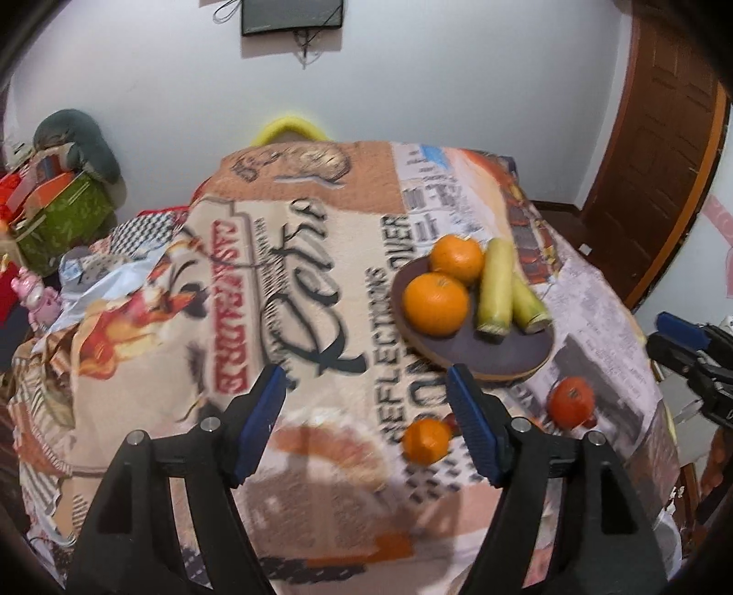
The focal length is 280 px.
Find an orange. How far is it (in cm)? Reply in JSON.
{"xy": [436, 302], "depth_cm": 24.7}
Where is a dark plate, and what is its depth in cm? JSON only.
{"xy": [512, 360], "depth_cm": 25.0}
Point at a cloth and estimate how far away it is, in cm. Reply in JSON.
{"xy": [288, 251], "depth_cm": 32.8}
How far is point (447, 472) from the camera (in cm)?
18.3
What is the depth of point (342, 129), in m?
1.113
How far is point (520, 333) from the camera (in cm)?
28.1
